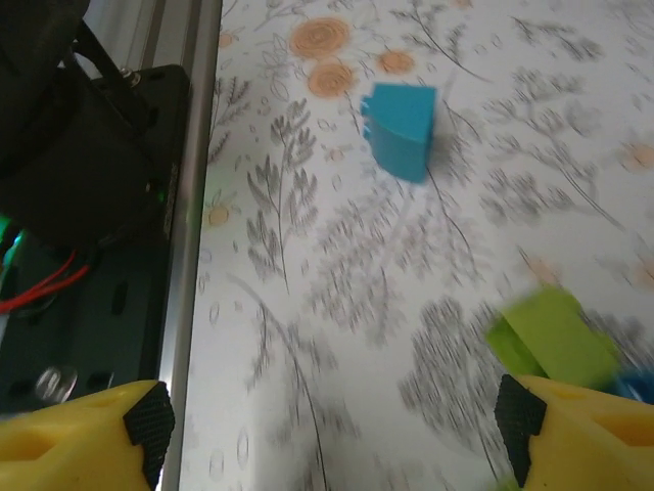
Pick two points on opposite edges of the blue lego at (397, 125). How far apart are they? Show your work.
Physical span ~ 4.0 cm
Endpoints: (394, 175), (400, 85)
Span in pixels = sqrt((400 - 394)**2 + (175 - 85)**2) = 90 px
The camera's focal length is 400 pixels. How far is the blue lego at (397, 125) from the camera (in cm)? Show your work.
Depth = focal length * physical span / span in pixels = 400 * 4.0 / 90 = 17.8 cm
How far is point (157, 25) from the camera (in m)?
0.287
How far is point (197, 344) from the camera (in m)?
0.170
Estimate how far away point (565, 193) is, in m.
0.177
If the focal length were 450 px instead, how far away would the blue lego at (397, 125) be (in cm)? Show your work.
Depth = focal length * physical span / span in pixels = 450 * 4.0 / 90 = 20.0 cm
